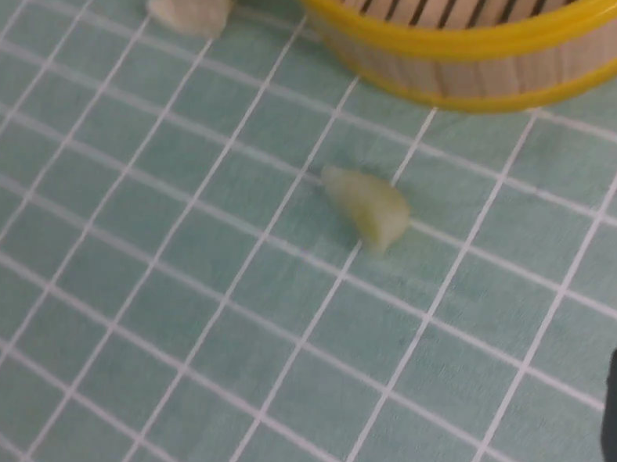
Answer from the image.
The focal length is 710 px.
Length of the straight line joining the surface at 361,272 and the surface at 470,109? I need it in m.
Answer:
Around 0.098 m.
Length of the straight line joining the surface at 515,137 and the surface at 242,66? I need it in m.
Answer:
Around 0.162 m.
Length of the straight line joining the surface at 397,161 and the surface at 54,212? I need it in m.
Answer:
Around 0.200 m.
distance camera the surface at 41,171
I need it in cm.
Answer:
Around 43.3 cm.
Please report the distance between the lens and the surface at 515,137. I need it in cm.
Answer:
Around 33.9 cm.
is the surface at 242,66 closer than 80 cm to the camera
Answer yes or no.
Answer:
Yes.
